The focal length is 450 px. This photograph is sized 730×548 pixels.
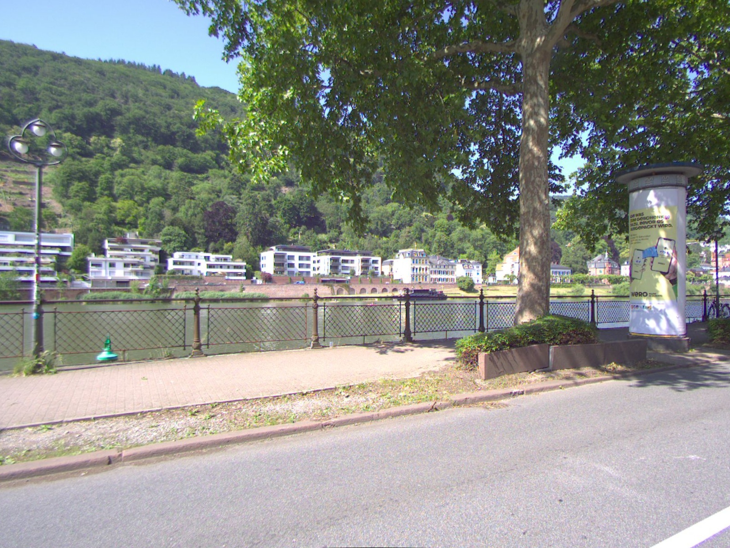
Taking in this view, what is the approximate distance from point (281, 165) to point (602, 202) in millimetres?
16275

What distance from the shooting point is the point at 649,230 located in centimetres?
1063

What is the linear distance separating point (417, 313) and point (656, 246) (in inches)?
234

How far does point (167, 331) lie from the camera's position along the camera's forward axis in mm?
8544

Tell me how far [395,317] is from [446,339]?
4.51 ft

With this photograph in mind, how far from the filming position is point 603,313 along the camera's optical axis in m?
15.3

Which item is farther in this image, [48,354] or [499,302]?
[499,302]

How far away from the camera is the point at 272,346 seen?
967 cm

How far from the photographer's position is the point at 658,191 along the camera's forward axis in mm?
10575

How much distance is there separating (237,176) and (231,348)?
3364 millimetres

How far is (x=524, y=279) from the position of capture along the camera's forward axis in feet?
29.0

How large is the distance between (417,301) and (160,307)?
5959 mm

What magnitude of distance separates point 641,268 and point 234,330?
9.59m

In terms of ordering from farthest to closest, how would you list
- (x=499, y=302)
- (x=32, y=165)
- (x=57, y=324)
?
(x=499, y=302) → (x=57, y=324) → (x=32, y=165)

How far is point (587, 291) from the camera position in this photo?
587 inches

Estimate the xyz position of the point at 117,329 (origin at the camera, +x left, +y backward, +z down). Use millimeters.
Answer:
(4488, -8279, 963)

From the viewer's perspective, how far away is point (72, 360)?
8.07 metres

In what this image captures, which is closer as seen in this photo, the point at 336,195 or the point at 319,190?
the point at 336,195

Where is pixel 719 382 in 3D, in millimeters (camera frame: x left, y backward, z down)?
(-5602, -6922, 1656)

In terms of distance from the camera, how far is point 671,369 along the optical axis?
824cm

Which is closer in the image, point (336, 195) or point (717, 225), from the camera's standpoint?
point (336, 195)

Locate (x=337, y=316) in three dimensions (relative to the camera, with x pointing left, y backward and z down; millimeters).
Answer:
(625, -10447, 941)

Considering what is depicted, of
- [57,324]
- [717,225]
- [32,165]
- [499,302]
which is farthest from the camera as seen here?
[717,225]
